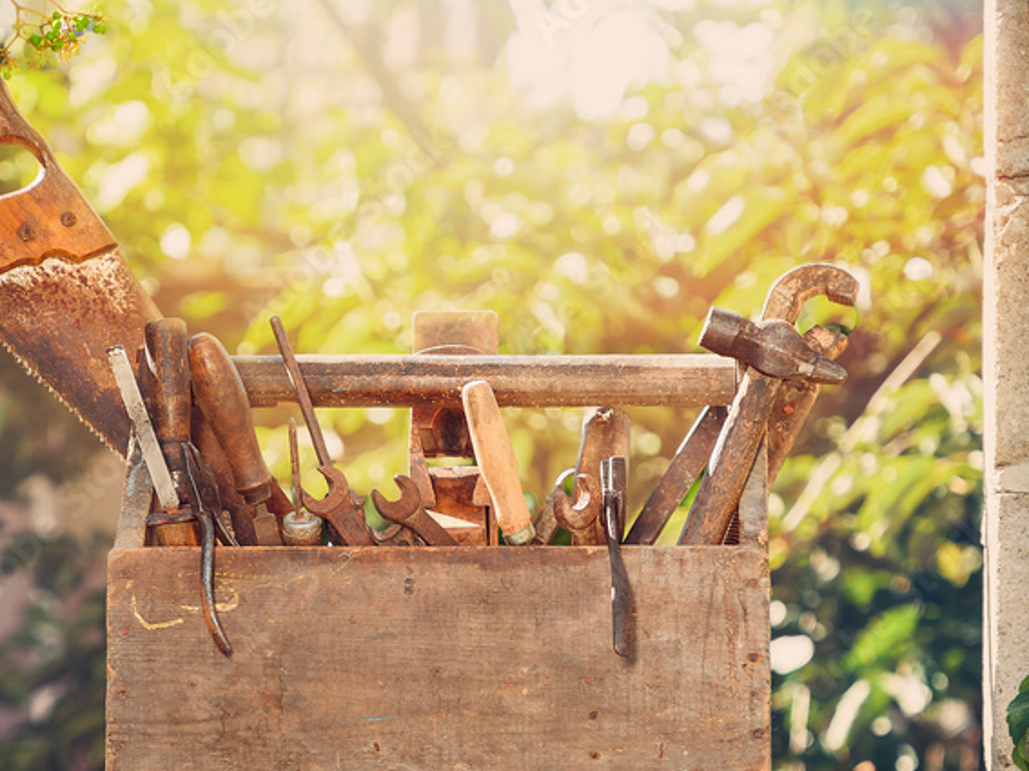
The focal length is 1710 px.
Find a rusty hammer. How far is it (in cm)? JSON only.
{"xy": [759, 385], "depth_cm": 120.2}
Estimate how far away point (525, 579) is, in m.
1.147
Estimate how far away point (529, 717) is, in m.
1.144
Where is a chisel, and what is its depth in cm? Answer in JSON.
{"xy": [496, 463], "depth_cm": 115.3}
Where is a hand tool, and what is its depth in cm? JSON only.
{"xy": [29, 260], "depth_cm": 120.7}
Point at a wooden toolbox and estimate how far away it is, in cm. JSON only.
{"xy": [443, 655], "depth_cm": 114.5}
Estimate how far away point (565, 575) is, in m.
1.149
